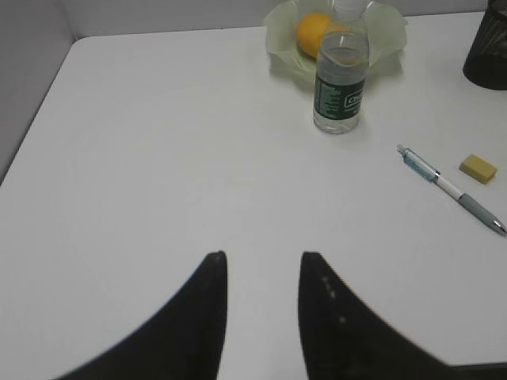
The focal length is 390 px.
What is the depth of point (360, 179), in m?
0.451
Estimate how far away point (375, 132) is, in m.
0.501
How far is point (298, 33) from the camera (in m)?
0.607
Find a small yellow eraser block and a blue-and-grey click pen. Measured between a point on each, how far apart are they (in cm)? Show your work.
Small yellow eraser block: at (478, 169), depth ≈ 44.0 cm
Blue-and-grey click pen: at (452, 190), depth ≈ 42.5 cm
Gap across the image ≈ 4.3 cm
Depth gap = 44.0 − 42.5 = 1.5 cm
Total distance = √(gap across the image² + depth gap²) = √(4.3² + 1.5²) = 4.6 cm
